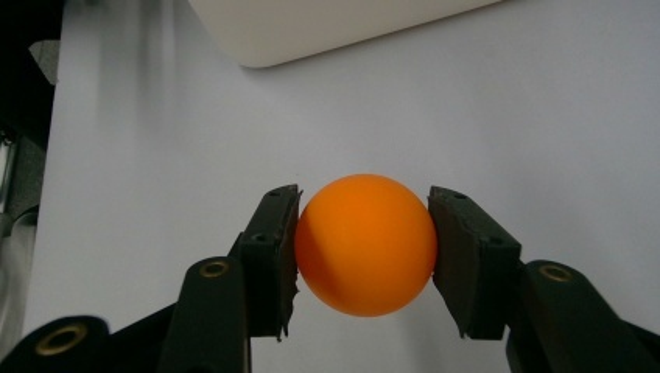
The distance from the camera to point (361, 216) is 0.072 m.
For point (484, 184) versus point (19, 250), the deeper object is point (19, 250).
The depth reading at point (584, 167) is 0.178 m.
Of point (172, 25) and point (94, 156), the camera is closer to point (94, 156).
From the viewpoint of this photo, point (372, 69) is 0.228 m away.
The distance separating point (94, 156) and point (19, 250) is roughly 0.190 m.
